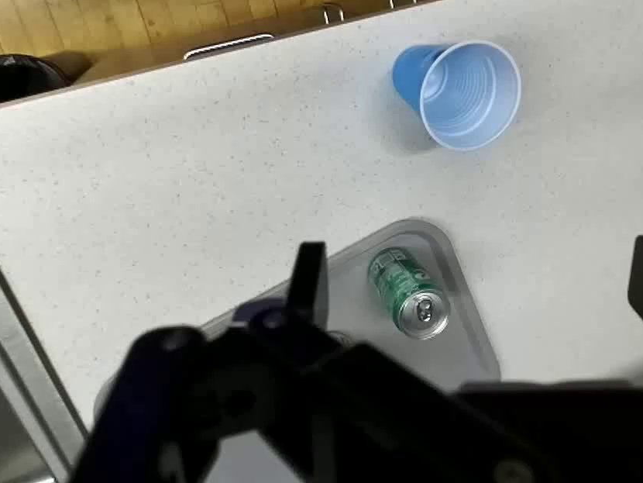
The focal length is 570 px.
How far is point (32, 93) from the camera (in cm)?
78.4
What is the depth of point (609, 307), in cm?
76.0
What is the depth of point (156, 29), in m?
1.278
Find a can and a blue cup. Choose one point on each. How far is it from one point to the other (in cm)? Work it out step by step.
Can: at (414, 301), depth ≈ 53.2 cm
Blue cup: at (455, 81), depth ≈ 54.8 cm
Gap across the image ≈ 21.5 cm
Depth gap = 54.8 - 53.2 = 1.6 cm
Total distance = √(gap across the image² + depth gap²) = √(21.5² + 1.6²) = 21.6 cm
